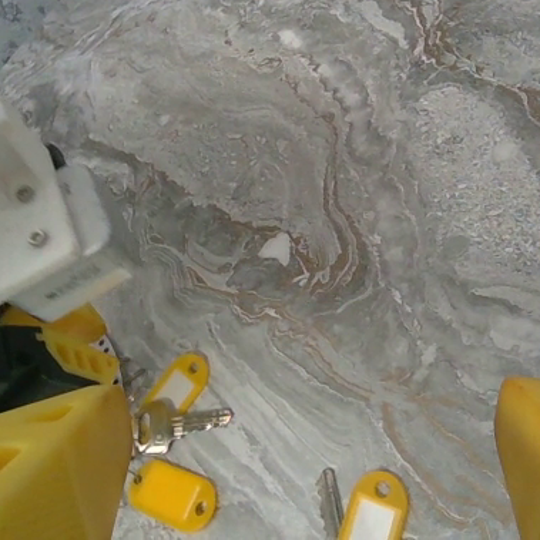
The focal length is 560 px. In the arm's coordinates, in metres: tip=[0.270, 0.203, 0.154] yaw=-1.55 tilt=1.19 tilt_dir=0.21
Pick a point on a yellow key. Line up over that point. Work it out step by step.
Yellow key: at (379, 500)
Going straight down, the gripper lands at: (497, 535)
Error right in the image ≈ -0.040 m
Error up in the image ≈ 0.015 m
Image right, in the arm's axes = (cos(yaw), sin(yaw)) = (cos(-1.55), sin(-1.55)) = (0.021, -1.000)
Image up, in the arm's axes = (-sin(yaw), cos(yaw)) = (1.000, 0.021)
Move = error right · image right + error up · image up = -0.040 · (0.021, -1.000) + 0.015 · (1.000, 0.021) = (0.014, 0.040) m
New position = tip + move = (0.270, 0.203) + (0.014, 0.040) = (0.284, 0.243) m
Length of the move = √(0.014² + 0.040²) = 0.042 m
Lined up to begin with (within 0.02 m)? 0.042 ≥ 0.02, so no
